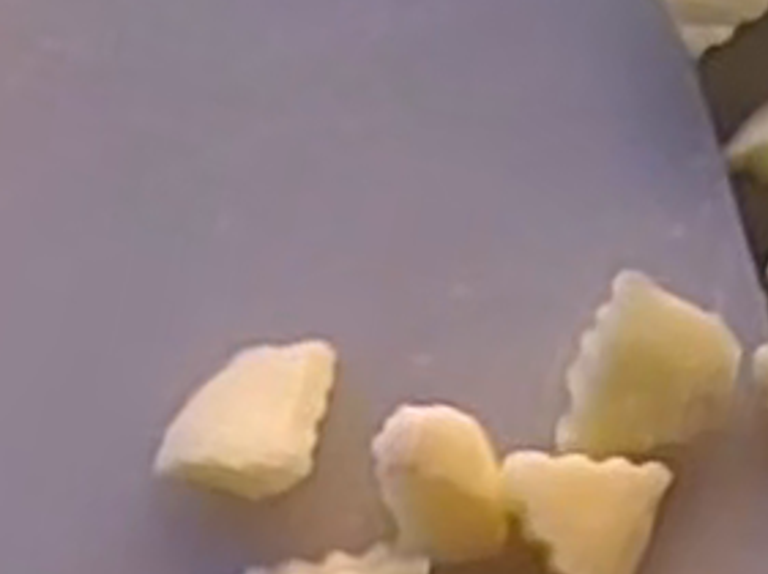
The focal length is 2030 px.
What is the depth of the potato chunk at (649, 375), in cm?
38.2
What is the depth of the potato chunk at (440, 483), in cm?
37.5
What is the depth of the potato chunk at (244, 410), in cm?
37.6
